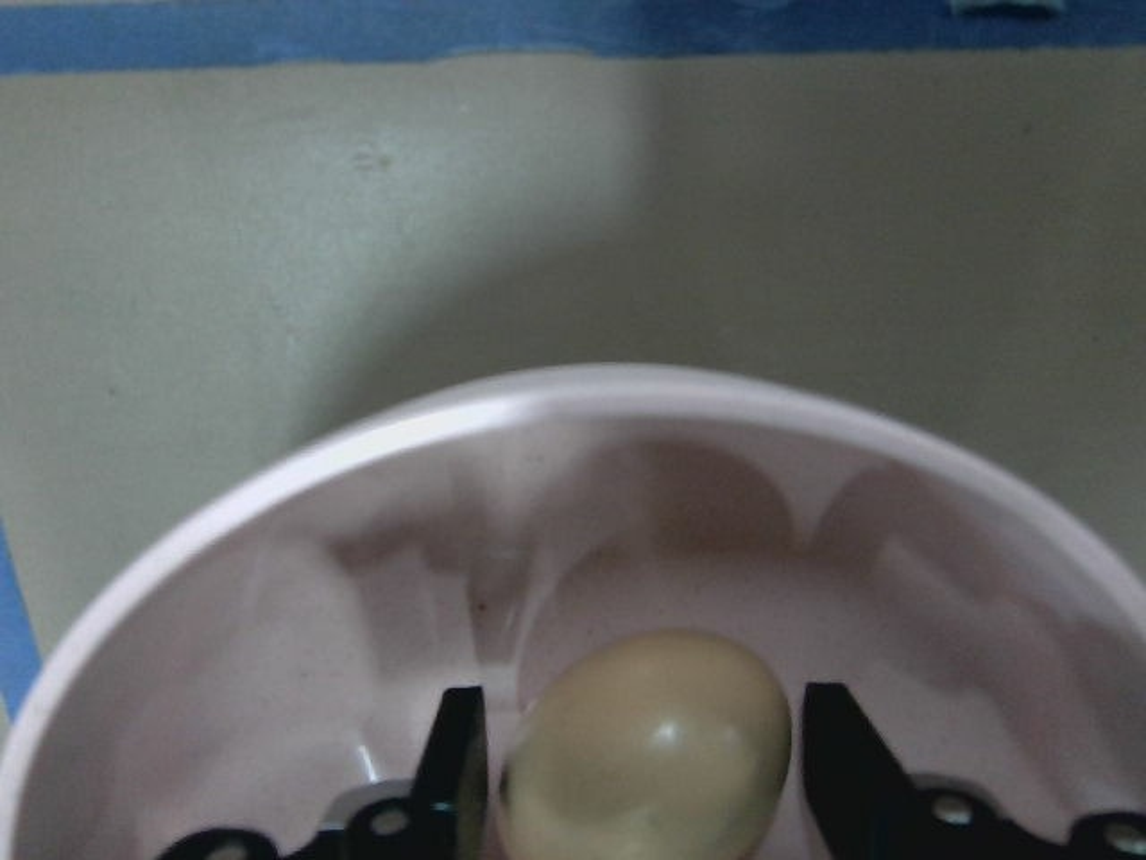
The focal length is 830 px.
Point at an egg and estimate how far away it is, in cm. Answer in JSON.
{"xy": [650, 753], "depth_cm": 14.1}
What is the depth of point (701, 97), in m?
0.137
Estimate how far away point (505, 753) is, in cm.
15.8
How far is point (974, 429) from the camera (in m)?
0.158
